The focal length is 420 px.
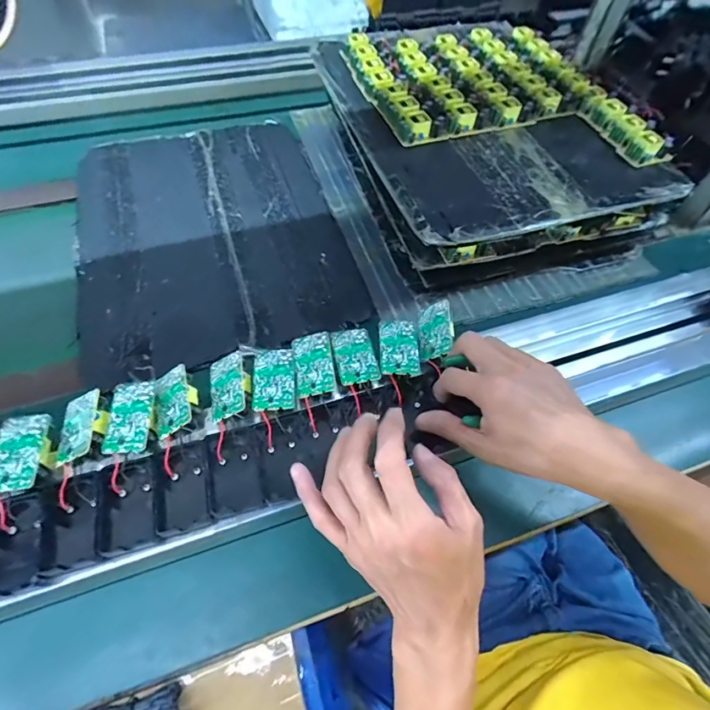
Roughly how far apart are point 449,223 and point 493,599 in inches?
16.66

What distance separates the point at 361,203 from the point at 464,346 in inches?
14.54

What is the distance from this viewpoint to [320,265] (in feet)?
1.888

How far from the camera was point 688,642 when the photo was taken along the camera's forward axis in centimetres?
76.3

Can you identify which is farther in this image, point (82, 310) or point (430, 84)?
point (430, 84)

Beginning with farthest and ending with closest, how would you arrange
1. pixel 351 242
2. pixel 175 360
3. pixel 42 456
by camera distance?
pixel 351 242
pixel 175 360
pixel 42 456

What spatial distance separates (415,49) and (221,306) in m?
0.474

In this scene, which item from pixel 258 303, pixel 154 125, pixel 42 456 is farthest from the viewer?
pixel 154 125

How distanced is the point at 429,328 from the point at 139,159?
1.884 ft

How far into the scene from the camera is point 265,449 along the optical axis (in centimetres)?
38.6

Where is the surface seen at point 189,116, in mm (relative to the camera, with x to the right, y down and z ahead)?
(-318, -460, 807)

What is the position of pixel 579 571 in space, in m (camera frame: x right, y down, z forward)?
(0.273, 0.263, 0.510)

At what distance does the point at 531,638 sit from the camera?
1.426 feet

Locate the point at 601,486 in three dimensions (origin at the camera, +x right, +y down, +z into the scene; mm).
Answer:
(181, 96, 308)

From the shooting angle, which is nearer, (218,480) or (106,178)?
(218,480)

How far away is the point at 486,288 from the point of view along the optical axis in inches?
22.21

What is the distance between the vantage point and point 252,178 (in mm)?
667

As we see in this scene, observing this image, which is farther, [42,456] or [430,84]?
[430,84]

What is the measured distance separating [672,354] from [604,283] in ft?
0.502

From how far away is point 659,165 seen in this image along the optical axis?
0.530m

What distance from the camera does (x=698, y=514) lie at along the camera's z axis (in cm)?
30.7

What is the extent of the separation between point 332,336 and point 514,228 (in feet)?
0.754

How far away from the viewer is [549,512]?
0.433 meters
